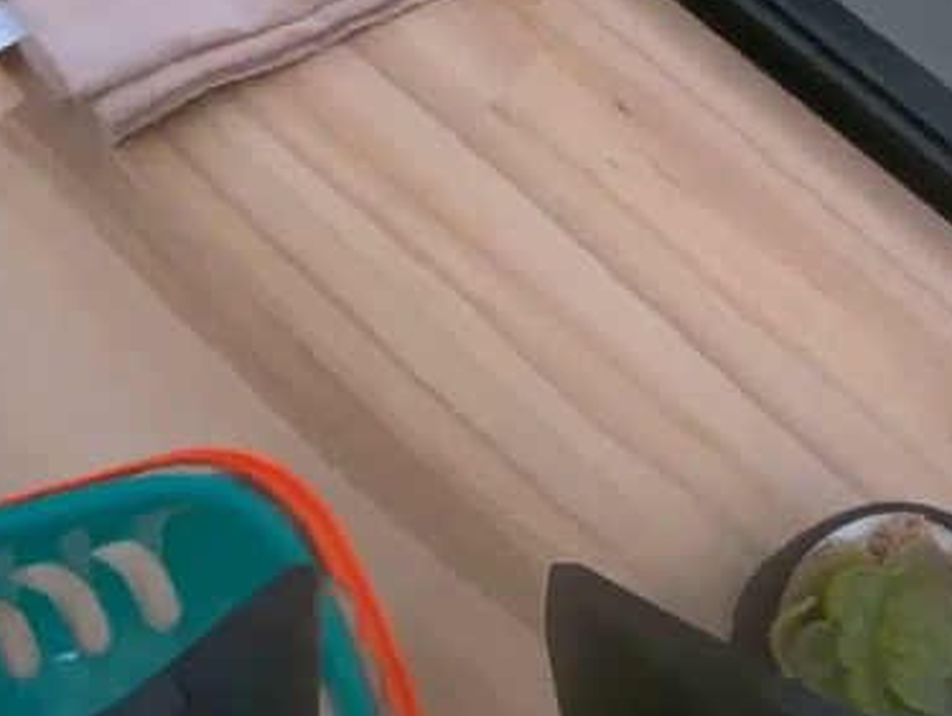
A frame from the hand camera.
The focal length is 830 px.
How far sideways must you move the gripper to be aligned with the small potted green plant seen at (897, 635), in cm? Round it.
Right 15 cm
